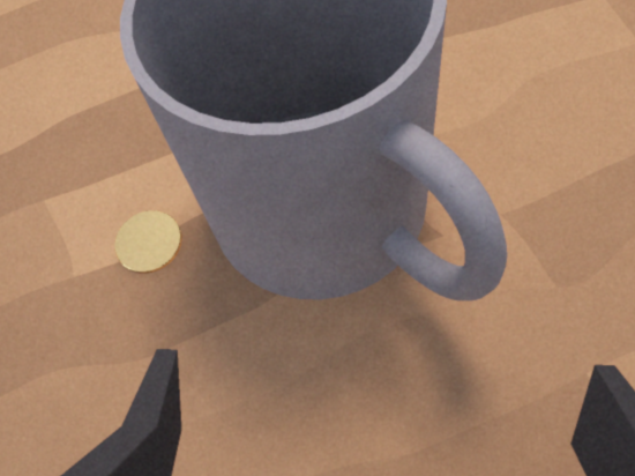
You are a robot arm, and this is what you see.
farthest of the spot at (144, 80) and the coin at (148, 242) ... the coin at (148, 242)
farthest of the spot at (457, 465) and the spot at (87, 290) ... the spot at (87, 290)
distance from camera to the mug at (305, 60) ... 0.235 meters
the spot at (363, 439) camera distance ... 0.208 meters
